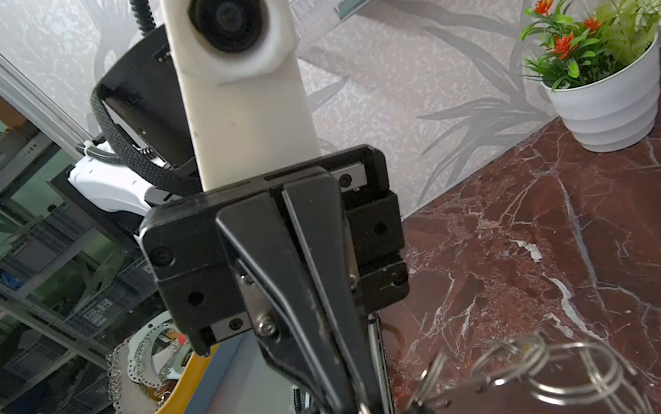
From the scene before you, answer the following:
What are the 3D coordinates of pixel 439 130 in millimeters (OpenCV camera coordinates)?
(214, -138, 698)

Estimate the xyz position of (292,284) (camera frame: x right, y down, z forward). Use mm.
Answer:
(-11, 21, 107)

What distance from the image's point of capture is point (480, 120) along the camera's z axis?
68.8cm

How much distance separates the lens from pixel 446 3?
1.963 feet

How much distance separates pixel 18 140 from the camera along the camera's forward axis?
6.426ft

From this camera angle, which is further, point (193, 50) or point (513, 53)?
point (513, 53)

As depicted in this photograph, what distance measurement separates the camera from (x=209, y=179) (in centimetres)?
15.3

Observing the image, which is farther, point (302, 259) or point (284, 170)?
point (284, 170)

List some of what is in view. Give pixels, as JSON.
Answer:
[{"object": "keyring", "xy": [485, 400]}]

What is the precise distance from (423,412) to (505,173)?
57.9cm

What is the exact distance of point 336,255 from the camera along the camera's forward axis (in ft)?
0.37

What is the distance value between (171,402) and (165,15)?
668 millimetres

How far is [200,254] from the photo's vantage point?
0.462 ft

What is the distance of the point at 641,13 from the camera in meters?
0.40

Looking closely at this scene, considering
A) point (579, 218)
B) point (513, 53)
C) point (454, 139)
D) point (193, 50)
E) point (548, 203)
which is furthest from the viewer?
point (454, 139)

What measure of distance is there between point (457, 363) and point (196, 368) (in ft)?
1.55

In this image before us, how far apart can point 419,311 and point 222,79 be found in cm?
45.7

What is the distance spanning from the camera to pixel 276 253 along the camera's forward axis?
0.12 meters
